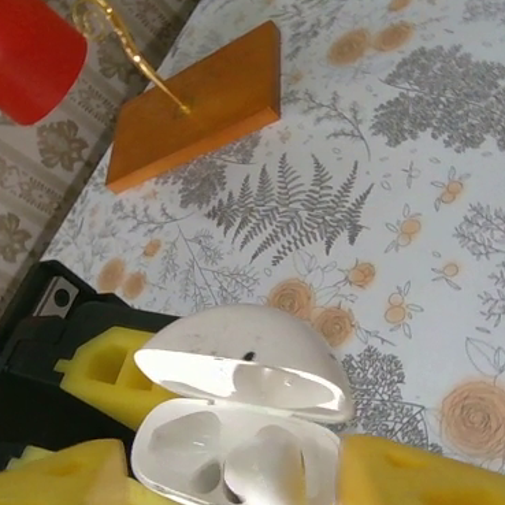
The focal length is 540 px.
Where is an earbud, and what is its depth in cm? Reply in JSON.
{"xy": [264, 472], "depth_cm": 9.5}
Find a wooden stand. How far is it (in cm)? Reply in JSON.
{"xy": [230, 91], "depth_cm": 51.5}
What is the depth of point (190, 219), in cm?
49.3
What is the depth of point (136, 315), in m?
0.143
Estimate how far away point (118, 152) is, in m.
0.594
